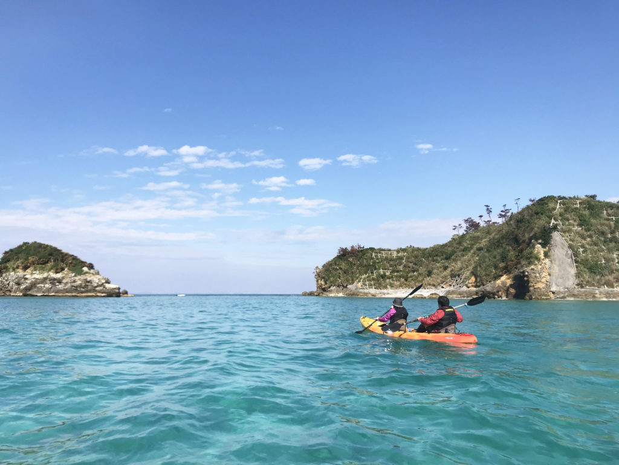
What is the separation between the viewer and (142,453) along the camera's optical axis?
4.91 metres

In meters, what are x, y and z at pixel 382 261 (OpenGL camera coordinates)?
(15.40, -6.07, -76.38)

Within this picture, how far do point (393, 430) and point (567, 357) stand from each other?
8.72m

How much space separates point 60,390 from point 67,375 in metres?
1.33

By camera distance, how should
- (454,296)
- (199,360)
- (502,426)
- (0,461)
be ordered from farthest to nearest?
(454,296) → (199,360) → (502,426) → (0,461)

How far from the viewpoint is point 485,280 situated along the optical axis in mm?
59531

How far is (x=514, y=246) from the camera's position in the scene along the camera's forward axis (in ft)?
200

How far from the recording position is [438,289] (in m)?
62.2

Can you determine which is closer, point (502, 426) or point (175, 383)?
point (502, 426)

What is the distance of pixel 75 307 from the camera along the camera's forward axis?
1352 inches

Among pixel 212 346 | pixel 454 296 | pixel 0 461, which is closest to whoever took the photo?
pixel 0 461

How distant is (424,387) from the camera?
8.16 meters

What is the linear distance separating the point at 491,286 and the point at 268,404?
57.1 meters

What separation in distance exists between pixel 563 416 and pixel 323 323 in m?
16.7

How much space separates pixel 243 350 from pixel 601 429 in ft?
32.1

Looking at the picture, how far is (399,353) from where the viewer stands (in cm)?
1243

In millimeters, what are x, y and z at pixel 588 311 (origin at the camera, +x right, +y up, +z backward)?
(22403, -6335, -29016)

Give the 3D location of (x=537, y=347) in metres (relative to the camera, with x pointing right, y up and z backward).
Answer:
(8.31, -4.18, -13.20)

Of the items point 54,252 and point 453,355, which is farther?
point 54,252

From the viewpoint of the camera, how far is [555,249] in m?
52.8

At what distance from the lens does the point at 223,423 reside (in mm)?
6035

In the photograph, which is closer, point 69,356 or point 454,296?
point 69,356

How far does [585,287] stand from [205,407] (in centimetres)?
5955
